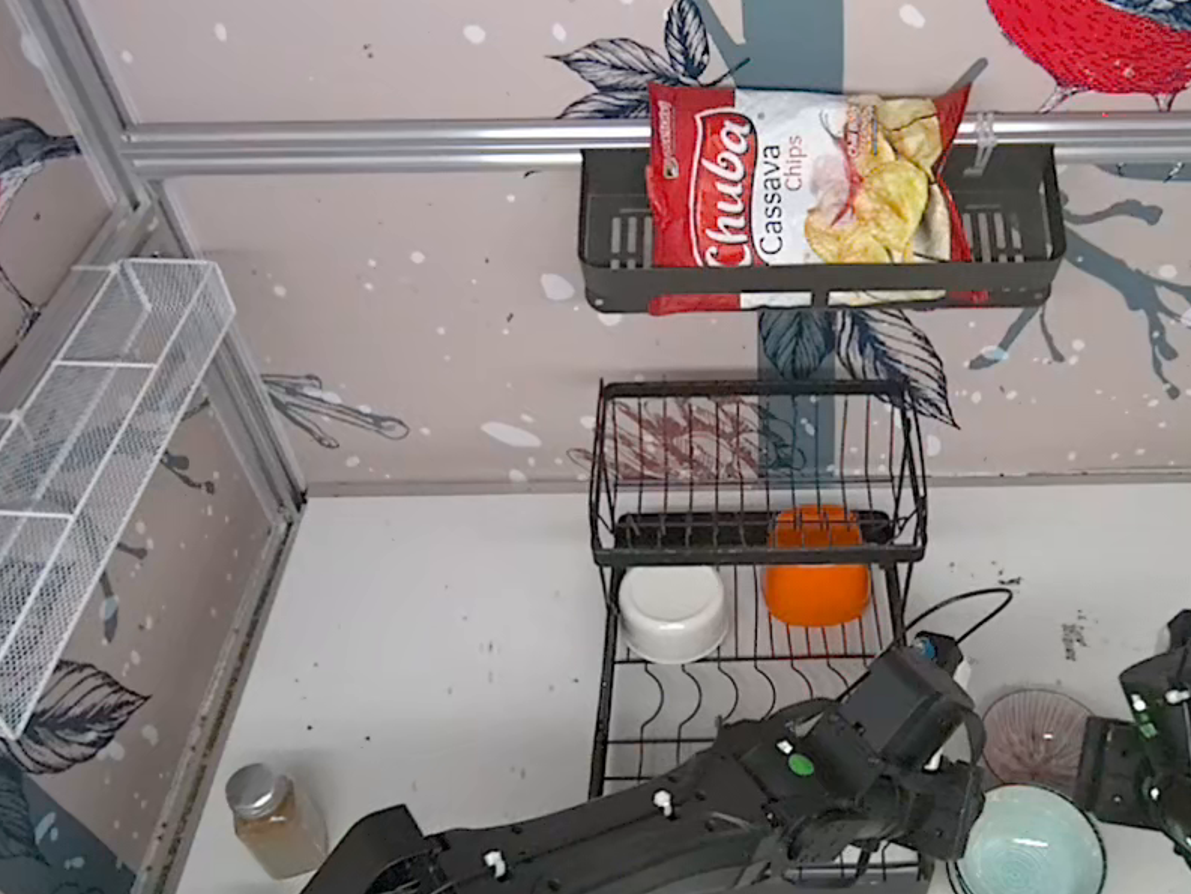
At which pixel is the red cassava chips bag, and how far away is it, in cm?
(760, 200), 88.4 cm
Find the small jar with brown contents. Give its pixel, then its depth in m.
(277, 822), 0.878 m
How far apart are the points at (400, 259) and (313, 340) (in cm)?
14.3
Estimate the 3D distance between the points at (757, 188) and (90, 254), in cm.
56.2
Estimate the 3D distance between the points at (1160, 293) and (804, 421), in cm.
39.0
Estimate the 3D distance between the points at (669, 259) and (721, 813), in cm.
51.9
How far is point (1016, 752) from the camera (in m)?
0.999
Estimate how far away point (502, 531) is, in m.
1.230
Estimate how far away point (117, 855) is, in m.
0.963
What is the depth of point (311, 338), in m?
1.125
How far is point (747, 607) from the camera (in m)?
1.098
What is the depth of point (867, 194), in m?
0.883
